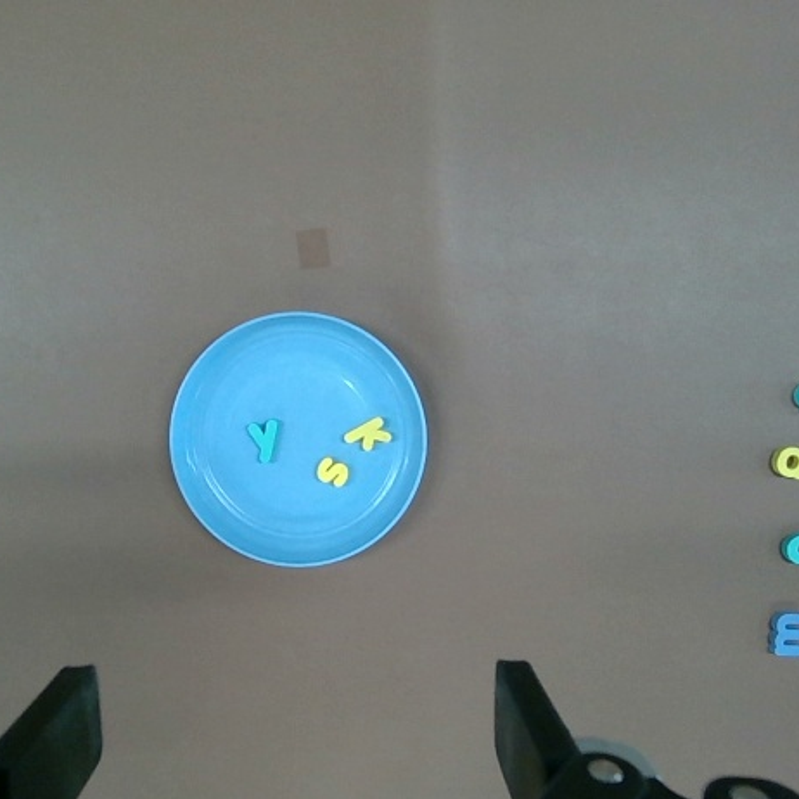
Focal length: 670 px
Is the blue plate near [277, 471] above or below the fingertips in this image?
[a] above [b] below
[a] above
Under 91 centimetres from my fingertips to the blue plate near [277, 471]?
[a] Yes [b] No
[a] Yes
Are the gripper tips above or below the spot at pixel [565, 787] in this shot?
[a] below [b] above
[b] above
